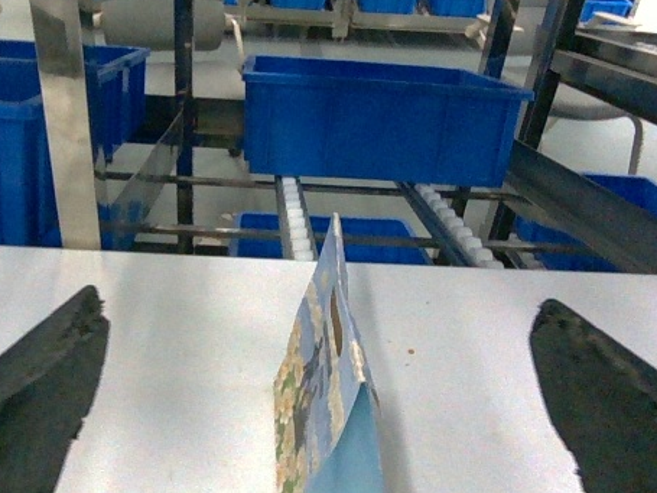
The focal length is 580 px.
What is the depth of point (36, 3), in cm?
44.5
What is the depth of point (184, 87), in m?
1.191
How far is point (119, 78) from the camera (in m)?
0.985
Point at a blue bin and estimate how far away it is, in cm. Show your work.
Position in the image: (328, 119)
Opposite edges: (244, 113), (513, 129)
Span in the image = √((513 - 244)² + (129 - 113)²) = 269 px
Physical span ≈ 44.0 cm
Depth = focal length × physical span / span in the image = 580 × 44.0 / 269 = 94.9 cm
